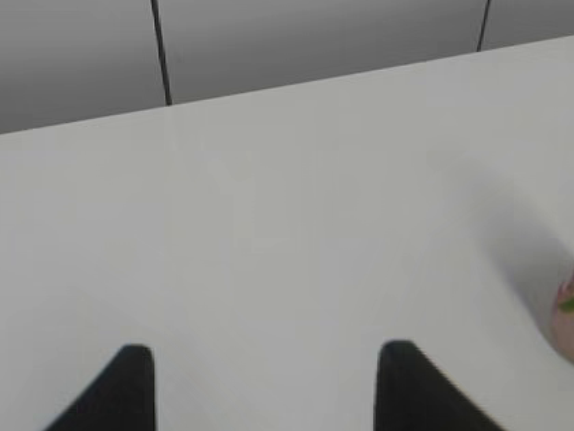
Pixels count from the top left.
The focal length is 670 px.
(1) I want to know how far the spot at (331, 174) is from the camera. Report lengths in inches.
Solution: 22.4in.
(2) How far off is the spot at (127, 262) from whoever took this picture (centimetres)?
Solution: 49.5cm.
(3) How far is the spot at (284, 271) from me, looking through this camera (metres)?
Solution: 0.486m.
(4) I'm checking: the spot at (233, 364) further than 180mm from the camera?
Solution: Yes.
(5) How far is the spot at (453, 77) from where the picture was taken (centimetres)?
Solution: 68.8cm.
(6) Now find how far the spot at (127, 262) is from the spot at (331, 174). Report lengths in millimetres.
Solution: 186mm.
